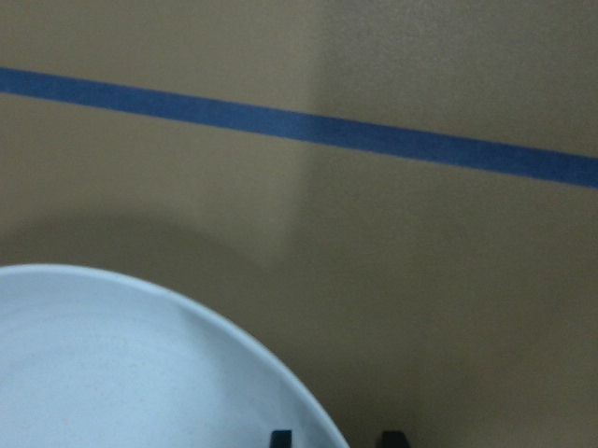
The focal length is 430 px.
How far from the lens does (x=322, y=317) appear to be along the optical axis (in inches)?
6.26

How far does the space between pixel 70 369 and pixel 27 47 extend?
128 mm

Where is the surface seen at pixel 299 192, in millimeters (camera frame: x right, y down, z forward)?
(0, -11, 158)

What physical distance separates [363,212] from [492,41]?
0.072 m

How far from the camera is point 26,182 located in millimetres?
173

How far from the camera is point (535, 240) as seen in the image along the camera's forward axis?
0.147m

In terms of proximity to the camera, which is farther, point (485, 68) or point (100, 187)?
point (100, 187)

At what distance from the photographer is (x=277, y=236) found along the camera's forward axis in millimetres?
160

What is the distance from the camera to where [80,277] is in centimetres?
14.6

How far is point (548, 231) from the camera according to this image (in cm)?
14.7

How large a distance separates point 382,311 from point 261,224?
0.178 ft

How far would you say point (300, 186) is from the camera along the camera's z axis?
157 millimetres

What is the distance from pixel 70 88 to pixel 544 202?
0.179 metres

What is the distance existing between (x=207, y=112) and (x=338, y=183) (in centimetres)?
5.5

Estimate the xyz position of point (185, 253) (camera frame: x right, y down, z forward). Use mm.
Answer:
(-44, 12, 165)

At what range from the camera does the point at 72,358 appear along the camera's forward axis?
0.547ft

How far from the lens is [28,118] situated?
0.171 meters

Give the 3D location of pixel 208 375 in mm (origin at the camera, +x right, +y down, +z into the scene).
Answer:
(-33, 56, 158)

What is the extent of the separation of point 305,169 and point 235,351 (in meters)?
0.069
